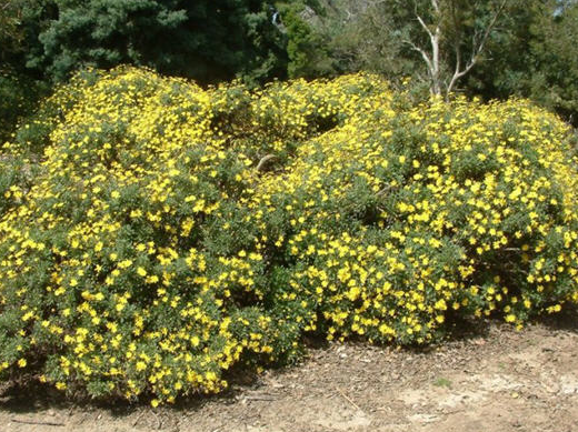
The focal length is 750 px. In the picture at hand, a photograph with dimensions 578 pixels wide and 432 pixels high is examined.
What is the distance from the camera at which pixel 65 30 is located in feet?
36.6

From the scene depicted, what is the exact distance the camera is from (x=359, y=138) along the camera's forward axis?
20.9ft

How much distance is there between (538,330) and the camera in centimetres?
563

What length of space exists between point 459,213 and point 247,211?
1.50 meters

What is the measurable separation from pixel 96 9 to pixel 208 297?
7590mm

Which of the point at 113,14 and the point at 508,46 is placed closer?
the point at 113,14

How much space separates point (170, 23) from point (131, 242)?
23.3 ft

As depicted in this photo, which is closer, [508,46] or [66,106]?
[66,106]

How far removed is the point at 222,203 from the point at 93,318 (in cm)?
125

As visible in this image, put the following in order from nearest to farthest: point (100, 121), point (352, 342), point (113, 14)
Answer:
point (352, 342)
point (100, 121)
point (113, 14)

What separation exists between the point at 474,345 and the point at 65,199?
10.2 ft

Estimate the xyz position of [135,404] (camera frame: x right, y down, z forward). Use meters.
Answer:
(-0.99, 1.21, 4.74)

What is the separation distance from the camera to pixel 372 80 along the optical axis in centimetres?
886

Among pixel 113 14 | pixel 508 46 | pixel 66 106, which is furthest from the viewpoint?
pixel 508 46

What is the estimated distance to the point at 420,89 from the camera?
10.4 m

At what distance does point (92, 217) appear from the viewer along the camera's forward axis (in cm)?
510

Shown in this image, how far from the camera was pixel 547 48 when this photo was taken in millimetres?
13472

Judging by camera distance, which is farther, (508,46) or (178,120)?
(508,46)

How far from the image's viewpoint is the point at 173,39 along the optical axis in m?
11.8

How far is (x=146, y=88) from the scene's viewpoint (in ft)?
26.7

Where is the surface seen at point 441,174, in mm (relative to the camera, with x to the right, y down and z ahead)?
(1170, -314, 5844)

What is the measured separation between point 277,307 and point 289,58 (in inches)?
390

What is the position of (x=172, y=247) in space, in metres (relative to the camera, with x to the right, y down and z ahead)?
(-0.80, 0.21, 5.14)
